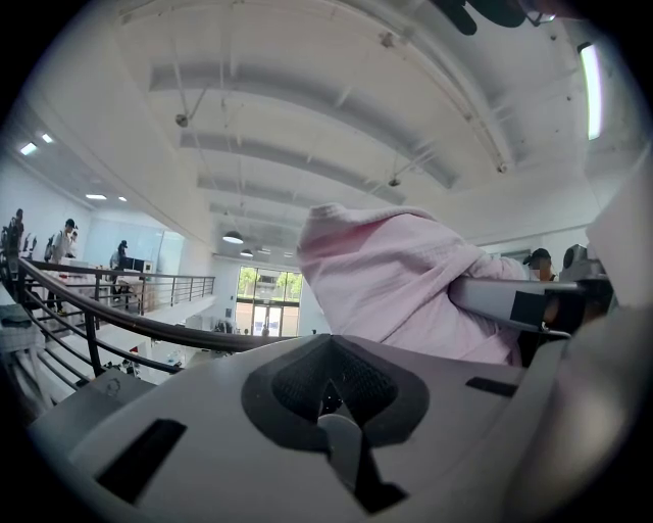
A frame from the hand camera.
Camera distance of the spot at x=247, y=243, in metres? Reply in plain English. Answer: The distance from the camera to the spot at x=247, y=243 is 5.77 m.
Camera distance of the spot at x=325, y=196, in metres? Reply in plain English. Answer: The distance from the camera to the spot at x=325, y=196 is 4.11 m.
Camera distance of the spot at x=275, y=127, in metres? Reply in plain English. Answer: The distance from the camera to the spot at x=275, y=127 is 2.03 m.
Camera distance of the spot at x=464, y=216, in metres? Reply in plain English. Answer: The distance from the camera to the spot at x=464, y=216 is 2.58 m.
